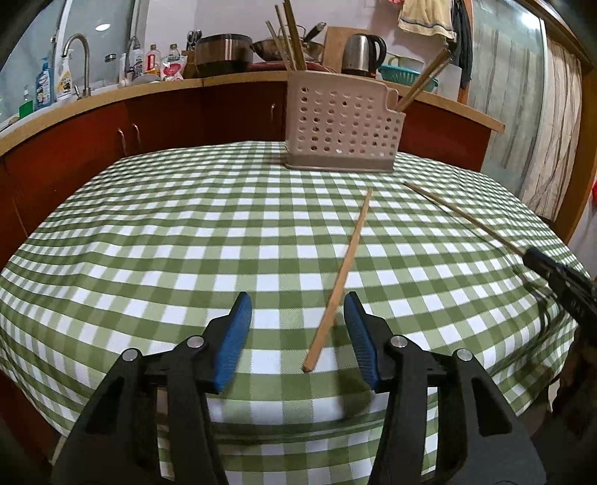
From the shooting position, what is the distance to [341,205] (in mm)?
248

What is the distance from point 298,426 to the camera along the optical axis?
82mm

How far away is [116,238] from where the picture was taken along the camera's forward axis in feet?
0.560

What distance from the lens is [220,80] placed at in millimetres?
686

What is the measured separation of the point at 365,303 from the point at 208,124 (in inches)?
37.44

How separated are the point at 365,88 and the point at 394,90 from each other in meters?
0.100

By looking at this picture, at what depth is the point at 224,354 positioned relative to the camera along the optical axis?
70 mm

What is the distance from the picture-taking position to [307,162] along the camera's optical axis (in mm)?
324

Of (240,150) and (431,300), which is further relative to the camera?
(240,150)

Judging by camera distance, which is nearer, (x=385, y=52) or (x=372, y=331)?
(x=372, y=331)

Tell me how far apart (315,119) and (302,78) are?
2.44 inches

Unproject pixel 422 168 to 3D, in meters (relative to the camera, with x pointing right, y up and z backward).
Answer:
(0.260, 0.153, -0.415)

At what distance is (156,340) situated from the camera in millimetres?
104

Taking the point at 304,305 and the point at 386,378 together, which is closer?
the point at 386,378

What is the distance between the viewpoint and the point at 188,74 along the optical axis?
2.767 feet

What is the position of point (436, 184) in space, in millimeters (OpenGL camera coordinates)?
(243, 99, -344)

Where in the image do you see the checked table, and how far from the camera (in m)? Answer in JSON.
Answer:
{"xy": [167, 231], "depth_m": 0.187}

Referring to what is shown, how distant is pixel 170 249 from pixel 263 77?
2.465ft
